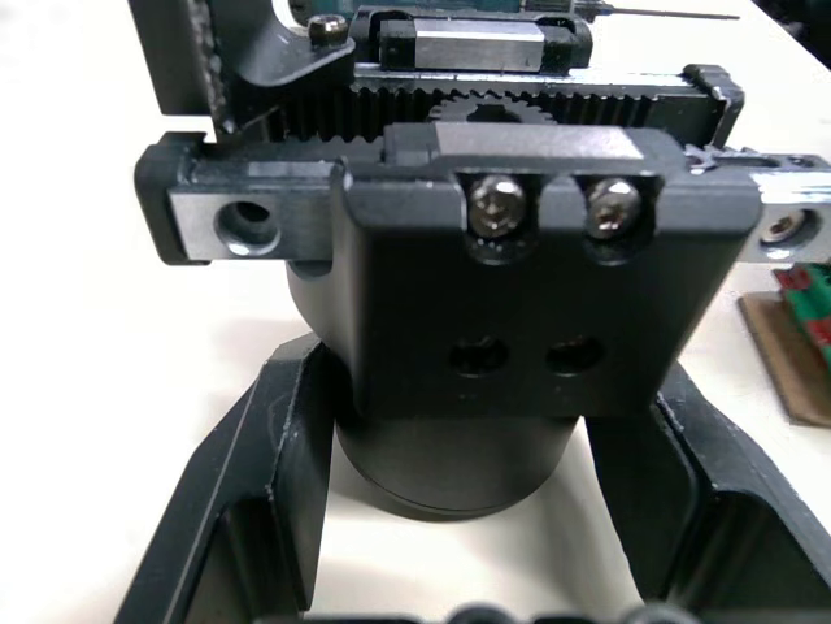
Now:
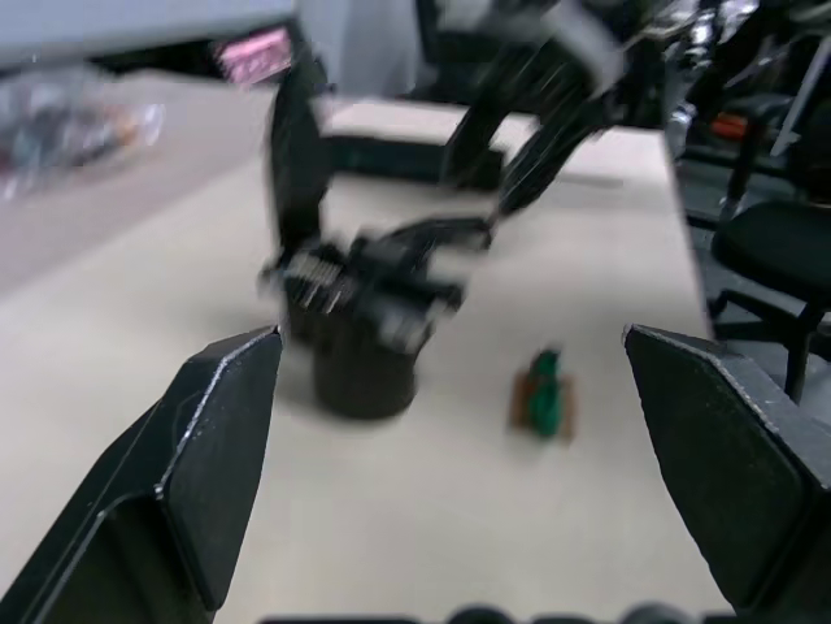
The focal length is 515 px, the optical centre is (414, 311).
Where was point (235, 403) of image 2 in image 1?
on the gripper
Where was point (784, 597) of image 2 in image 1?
on the gripper
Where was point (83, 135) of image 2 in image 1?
out of view
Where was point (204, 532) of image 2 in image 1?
on the gripper
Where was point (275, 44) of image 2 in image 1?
out of view
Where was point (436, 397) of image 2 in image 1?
hidden
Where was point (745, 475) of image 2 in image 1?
on the gripper
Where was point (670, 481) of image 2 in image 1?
on the gripper
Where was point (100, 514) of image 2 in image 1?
on the gripper
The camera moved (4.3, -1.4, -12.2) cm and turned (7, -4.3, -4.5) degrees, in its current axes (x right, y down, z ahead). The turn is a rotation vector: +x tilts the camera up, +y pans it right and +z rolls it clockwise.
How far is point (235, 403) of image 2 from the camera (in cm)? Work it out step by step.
Match in image 1: it moves with the camera, so can't triangulate
Depth by eye ~ 7.6 cm
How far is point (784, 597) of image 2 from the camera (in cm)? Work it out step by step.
Match in image 1: it moves with the camera, so can't triangulate
Depth by eye ~ 6.2 cm
